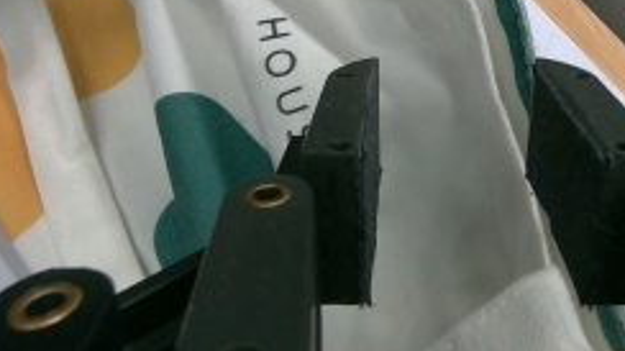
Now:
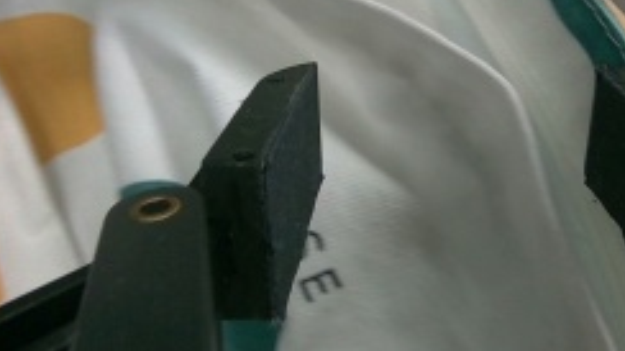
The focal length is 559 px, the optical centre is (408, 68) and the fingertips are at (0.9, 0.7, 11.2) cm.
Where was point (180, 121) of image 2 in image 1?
[206, 46]
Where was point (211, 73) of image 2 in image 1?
[232, 0]
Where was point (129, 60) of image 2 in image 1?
out of view
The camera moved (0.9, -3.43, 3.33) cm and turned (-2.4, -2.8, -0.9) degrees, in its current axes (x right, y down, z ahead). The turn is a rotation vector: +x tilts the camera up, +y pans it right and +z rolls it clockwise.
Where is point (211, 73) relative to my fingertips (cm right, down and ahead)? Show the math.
Same point in image 1: (232, 0)
Lens distortion: small
Corrected for the turn = (232, 0) rotated by (2.4, 2.8, 0.9) degrees = (262, -25)
Parallax in y = -25 − 73 = -98 px
Pixels from centre = -25 − 68 = -93 px
Depth = (focal length × move down − pixels from centre × move ahead) ÷ parallax = (559 × (-3.43) − (-93) × 3.33) ÷ (-98) = (-1917.37 − (-309.69)) ÷ (-98) = -1607.68 ÷ (-98) = 16.4 cm
Right of the camera = (x − centre x) × depth ÷ focal length = (211 − 408) × 16.4 ÷ 559 = -5.8 cm
Down from the camera = (y − centre y) × depth ÷ focal length = (73 − 68) × 16.4 ÷ 559 = 0.1 cm
From the fingertips = (right, down, depth) − fingertips = (-5.8, 0.1, 16.4) − (0.9, 0.7, 11.2) = (-6.7, -0.6, 5.2) cm
Would the fingertips close on that exact spot? no
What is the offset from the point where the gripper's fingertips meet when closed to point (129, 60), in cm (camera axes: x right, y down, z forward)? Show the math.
Same point in image 1: out of view, so can't triangulate
Estimated depth ≈ 17.1 cm
Right of the camera = (x − centre x) × depth ÷ focal length = (129 − 408) × 17.1 ÷ 559 = -8.5 cm
Down from the camera = (y − centre y) × depth ÷ focal length = (60 − 68) × 17.1 ÷ 559 = -0.2 cm
From the fingertips = (right, down, depth) − fingertips = (-8.5, -0.2, 17.1) − (0.9, 0.7, 11.2) = (-9.4, -0.9, 5.9) cm
Would the fingertips close on that exact spot? no
